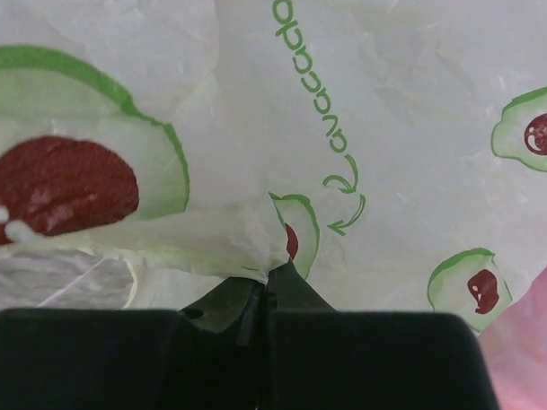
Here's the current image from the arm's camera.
Query: Does the point at <137, 71> sit beyond the 400 mm mark from the camera? Write 1 for yes and 0 for no.
Result: 0
Query: How far away from the viewer does the point at <276, 166> sit?
Result: 227 mm
Query: depth check: the point at <62, 47> vs the point at <372, 219>, which is farther
Result: The point at <372, 219>
Query: what is distance of the point at <498, 184> to the camera
Result: 245 mm
Query: Under 300 mm from the camera, the point at <308, 143>? Write 1 for yes and 0 for no.
Result: 1
Query: How far into the scene is the point at <432, 35>, counting from the camera?
Result: 221 mm
